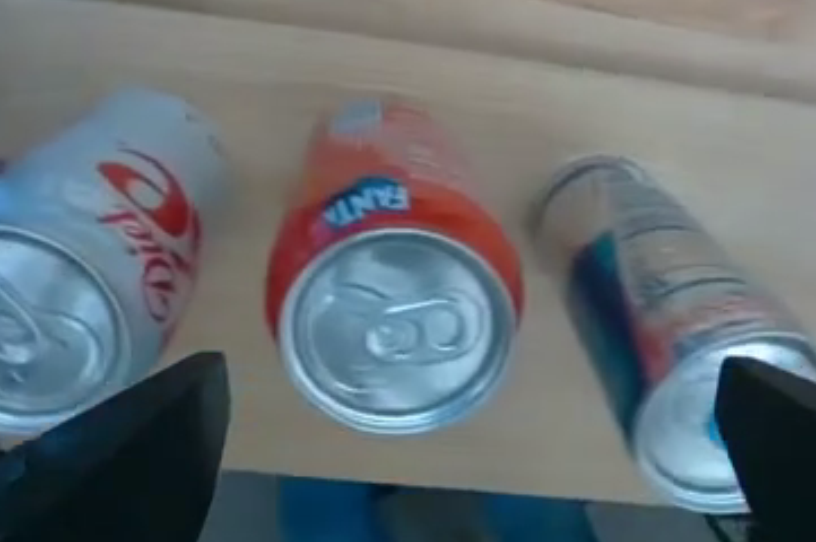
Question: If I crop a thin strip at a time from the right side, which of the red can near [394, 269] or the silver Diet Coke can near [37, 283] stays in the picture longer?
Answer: the silver Diet Coke can

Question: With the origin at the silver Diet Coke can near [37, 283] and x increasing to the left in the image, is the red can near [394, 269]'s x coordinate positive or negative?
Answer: negative

